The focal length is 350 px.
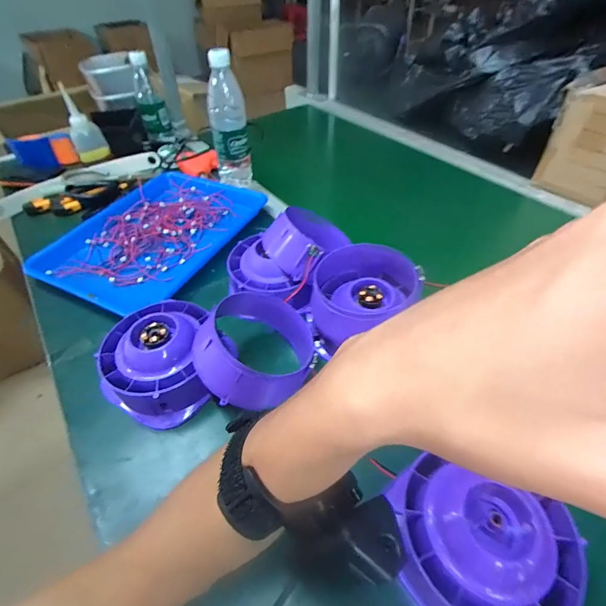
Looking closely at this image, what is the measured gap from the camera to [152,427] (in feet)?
1.232

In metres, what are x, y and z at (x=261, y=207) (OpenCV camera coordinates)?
(-0.074, -0.172, 0.633)

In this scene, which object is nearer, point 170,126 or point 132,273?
point 132,273

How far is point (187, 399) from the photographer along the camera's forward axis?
0.385 meters

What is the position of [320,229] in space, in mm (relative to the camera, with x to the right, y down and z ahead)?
(25, -106, 501)

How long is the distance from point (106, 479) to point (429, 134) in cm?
89.6

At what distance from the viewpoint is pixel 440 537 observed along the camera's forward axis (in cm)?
26.2

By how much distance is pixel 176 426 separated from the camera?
0.378 m

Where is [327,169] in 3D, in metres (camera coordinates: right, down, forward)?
(0.078, -0.425, 1.115)

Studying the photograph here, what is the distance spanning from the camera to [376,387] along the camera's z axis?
11.6 cm

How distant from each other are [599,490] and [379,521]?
11.7 centimetres

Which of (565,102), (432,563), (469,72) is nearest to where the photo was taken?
(432,563)

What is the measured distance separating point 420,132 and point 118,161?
67.6 centimetres

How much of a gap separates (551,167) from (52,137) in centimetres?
103.9

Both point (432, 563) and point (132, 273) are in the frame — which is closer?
point (432, 563)

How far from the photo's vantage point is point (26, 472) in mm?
1102

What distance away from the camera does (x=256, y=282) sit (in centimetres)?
45.5

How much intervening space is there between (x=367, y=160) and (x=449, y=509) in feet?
3.527

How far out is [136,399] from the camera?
34.7 cm

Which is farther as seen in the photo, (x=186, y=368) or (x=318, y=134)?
(x=318, y=134)

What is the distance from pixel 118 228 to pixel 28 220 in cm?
20.9

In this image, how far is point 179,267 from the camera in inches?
21.48

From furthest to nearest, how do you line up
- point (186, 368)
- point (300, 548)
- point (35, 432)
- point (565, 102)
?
point (35, 432) > point (565, 102) > point (186, 368) > point (300, 548)
